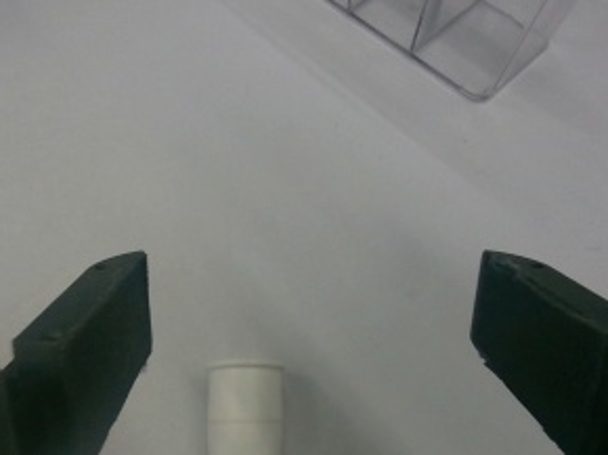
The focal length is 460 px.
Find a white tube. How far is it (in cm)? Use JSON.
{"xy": [244, 382], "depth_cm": 14.7}
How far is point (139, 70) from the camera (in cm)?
22.6
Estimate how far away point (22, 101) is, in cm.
22.1
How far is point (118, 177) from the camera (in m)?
0.201
